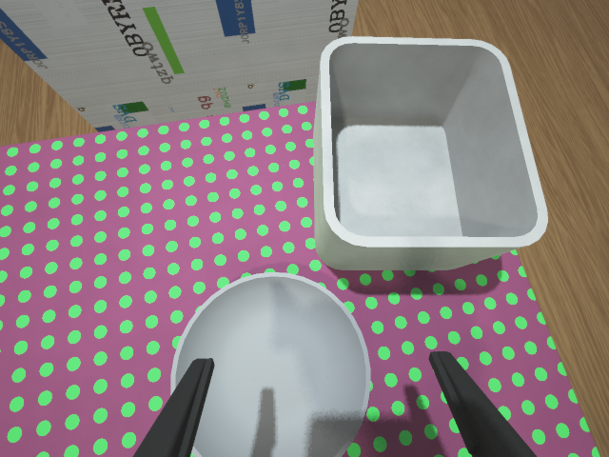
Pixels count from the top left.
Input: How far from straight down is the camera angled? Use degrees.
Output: 17 degrees.
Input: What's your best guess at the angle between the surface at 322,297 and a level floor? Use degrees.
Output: 53 degrees.
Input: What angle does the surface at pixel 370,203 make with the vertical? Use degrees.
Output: 90 degrees.
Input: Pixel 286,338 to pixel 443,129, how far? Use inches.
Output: 9 inches.
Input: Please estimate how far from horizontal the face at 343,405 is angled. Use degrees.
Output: 43 degrees.
